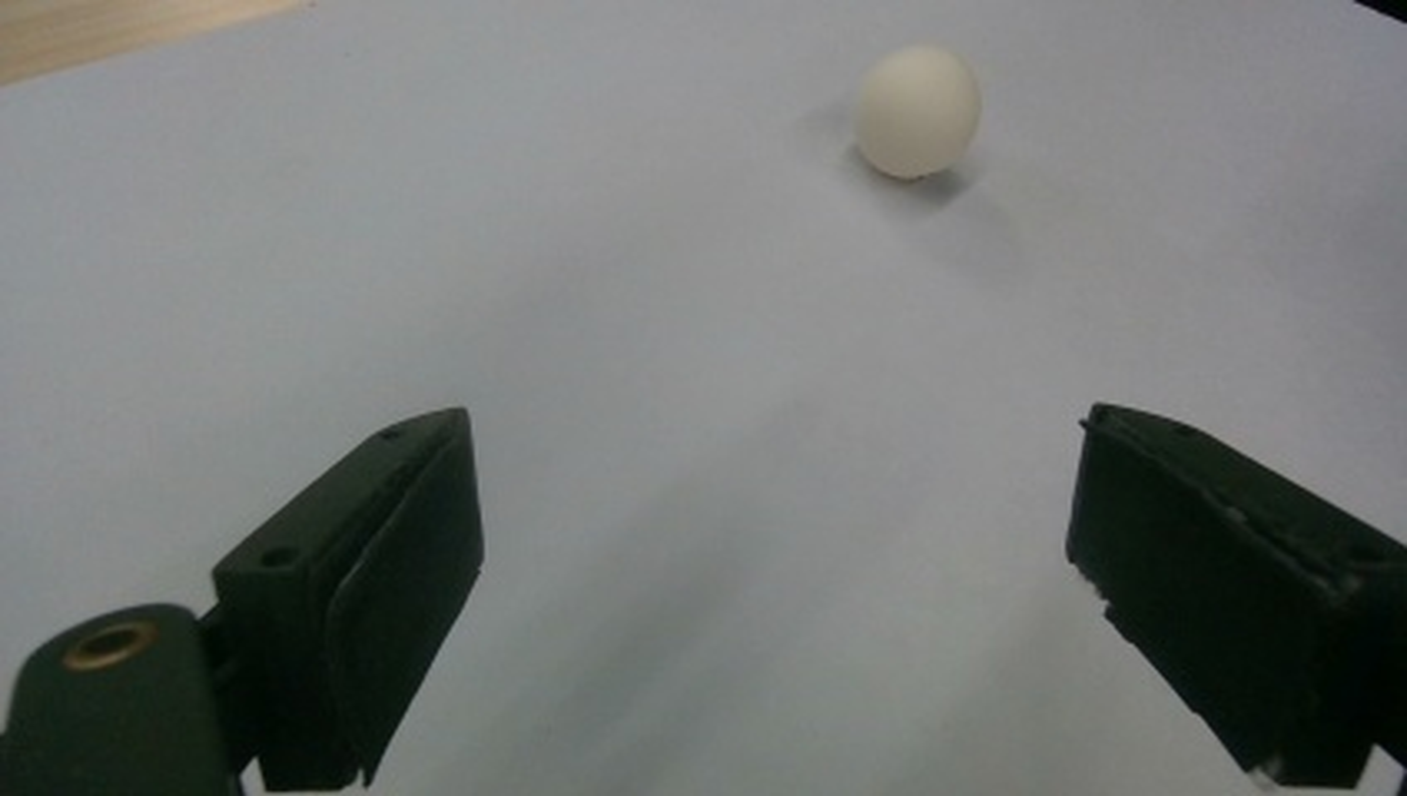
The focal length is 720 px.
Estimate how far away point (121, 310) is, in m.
0.187
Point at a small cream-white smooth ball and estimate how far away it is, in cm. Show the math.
Pixel: (920, 97)
Edges: (919, 48), (919, 177)
Size in pixels = 177 - 48 = 129 px
Physical size: about 3.8 cm
Distance = focal length * physical size / size in pixels = 720 * 3.8 / 129 = 21.2 cm
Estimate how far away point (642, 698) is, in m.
0.146
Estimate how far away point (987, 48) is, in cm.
29.7
